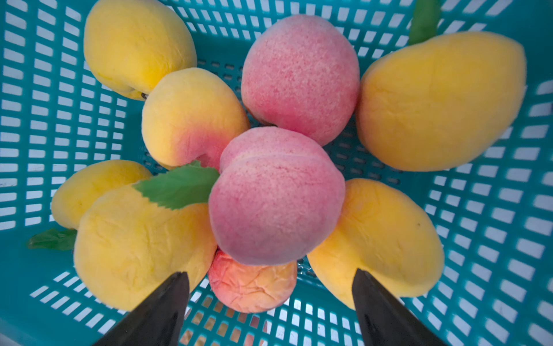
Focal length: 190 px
distance from camera to the pink peach at (277, 200)? Tell me briefly.
=> It's 8.4 cm away.
whats closer to the camera the spot at (487, 14) or the spot at (44, 252)
Tell me briefly.
=> The spot at (487, 14), by the look of it.
Could you tell me how far apart the spot at (44, 252) and the pink peach at (277, 200) really are? Tell me briefly.
=> Best guess: 21.9 cm.
Measure the spot at (357, 15) to the spot at (497, 134), straight line. Tell me briefly.
=> Just about 9.5 cm.
What's the distance to the spot at (357, 15) from the camera position? Tell me briefly.
=> Its depth is about 11.8 cm.
